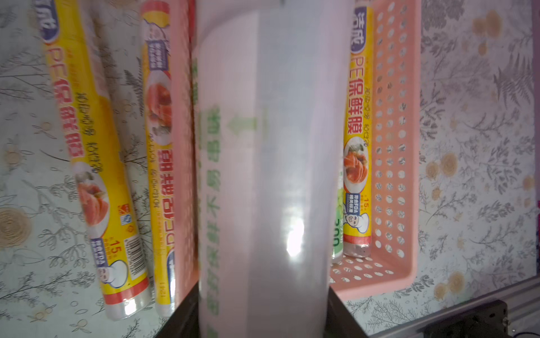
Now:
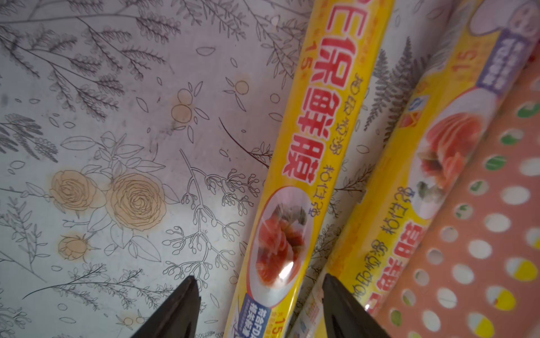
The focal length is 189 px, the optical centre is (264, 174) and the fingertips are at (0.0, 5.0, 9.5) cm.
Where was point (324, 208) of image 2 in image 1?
[107, 166]
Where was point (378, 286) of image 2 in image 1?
[163, 193]
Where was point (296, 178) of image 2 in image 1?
[73, 156]
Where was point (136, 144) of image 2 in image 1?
out of view
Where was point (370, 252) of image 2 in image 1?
[152, 177]
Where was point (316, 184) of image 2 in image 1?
[86, 154]
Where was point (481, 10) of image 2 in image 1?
[140, 35]
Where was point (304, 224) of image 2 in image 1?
[93, 179]
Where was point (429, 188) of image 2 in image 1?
[157, 128]
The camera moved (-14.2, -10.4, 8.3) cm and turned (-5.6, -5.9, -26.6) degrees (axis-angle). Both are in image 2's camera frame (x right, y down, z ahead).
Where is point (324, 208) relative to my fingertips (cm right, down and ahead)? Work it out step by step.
In image 1: (107, 166)
Lens distortion: small
Without the rotation = (107, 166) rotated by (5.6, 5.9, 26.6) degrees = (156, 87)
Parallax in x = 156 − 324 = -168 px
Pixels from centre = 156 − 264 = -108 px
Depth = (focal length × move right − pixels from centre × move ahead) / parallax = (189 × (-14.2) − (-108) × 8.3) / (-168) = (-2683.8 − (-896.4)) / (-168) = -1787.4 / (-168) = 10.6 cm
Right of the camera = (x − centre x) × depth / focal length = (324 − 264) × 10.6 / 189 = 3.4 cm
Down from the camera = (y − centre y) × depth / focal length = (208 − 174) × 10.6 / 189 = 1.9 cm
Offset = (right, down, depth) − fingertips = (3.4, 1.9, 10.6) − (0.0, 5.0, 9.5) = (3.4, -3.1, 1.1) cm
Would the fingertips close on that exact spot? no
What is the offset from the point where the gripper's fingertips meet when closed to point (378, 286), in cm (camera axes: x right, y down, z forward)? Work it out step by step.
In image 1: (163, 193)
Lens distortion: small
Without the rotation = (163, 193) rotated by (5.6, 5.9, 26.6) degrees = (192, 134)
Parallax in x = 192 − 378 = -186 px
Pixels from centre = 192 − 264 = -72 px
Depth = (focal length × move right − pixels from centre × move ahead) / parallax = (189 × (-14.2) − (-72) × 8.3) / (-186) = (-2683.8 − (-597.6)) / (-186) = -2086.2 / (-186) = 11.2 cm
Right of the camera ≈ 6.8 cm
Down from the camera ≈ 6.2 cm
Offset = (right, down, depth) − fingertips = (6.8, 6.2, 11.2) − (0.0, 5.0, 9.5) = (6.8, 1.2, 1.7) cm
Would the fingertips close on that exact spot? no
